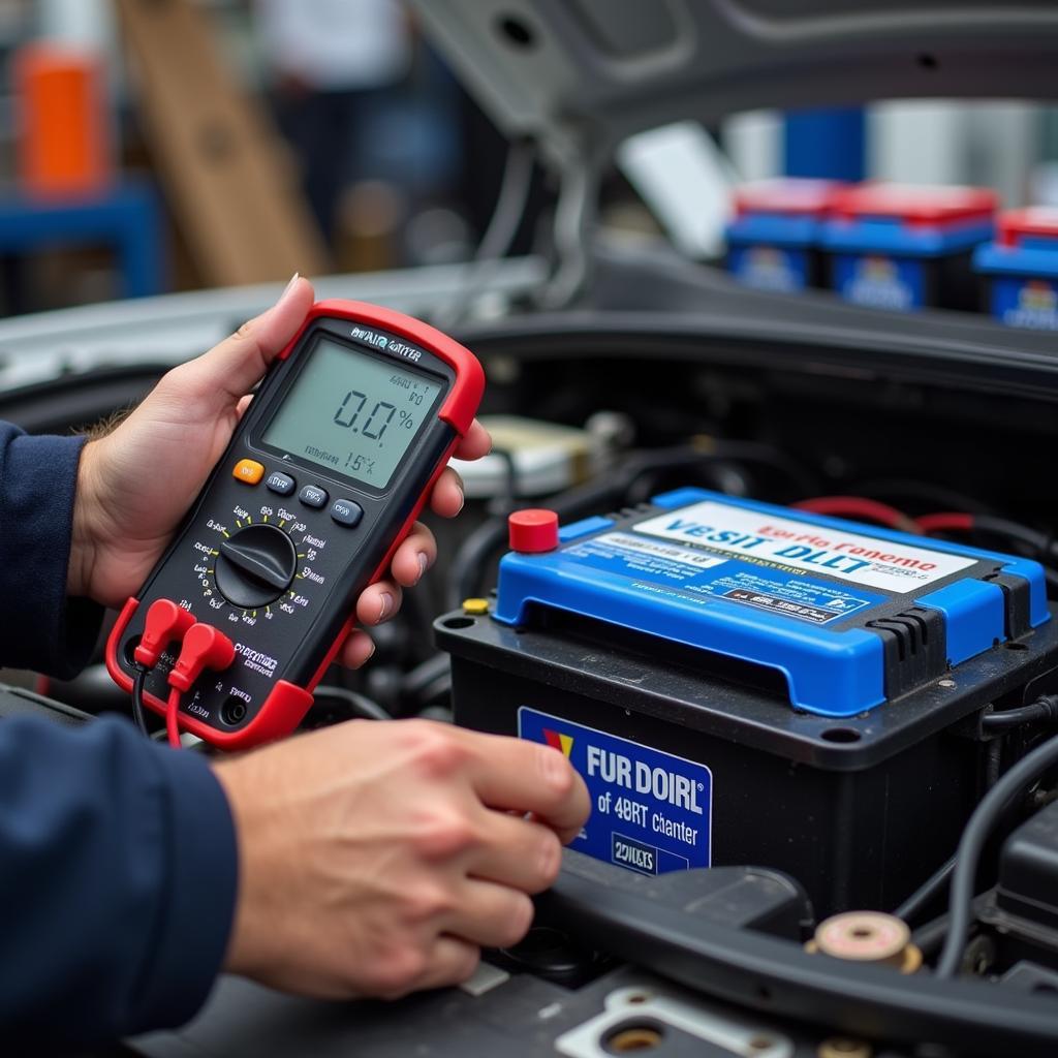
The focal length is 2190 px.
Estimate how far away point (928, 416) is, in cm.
241.4
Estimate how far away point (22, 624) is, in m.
2.096
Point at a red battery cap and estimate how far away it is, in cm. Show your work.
Location: (916, 204)
Opposite edges: (834, 201), (997, 204)
Size in the image = sqrt((997 - 834)^2 + (204 - 201)^2) = 163 px
True size: about 20.1 cm
Depth = focal length * true size / size in the image = 2190 * 20.1 / 163 = 270.1 cm
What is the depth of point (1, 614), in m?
2.092
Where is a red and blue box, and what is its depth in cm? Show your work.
Location: (907, 245)
Opposite edges: (827, 251), (992, 236)
Size in the image = sqrt((992 - 827)^2 + (251 - 236)^2) = 166 px
True size: about 20.0 cm
Depth = focal length * true size / size in the image = 2190 * 20.0 / 166 = 263.9 cm
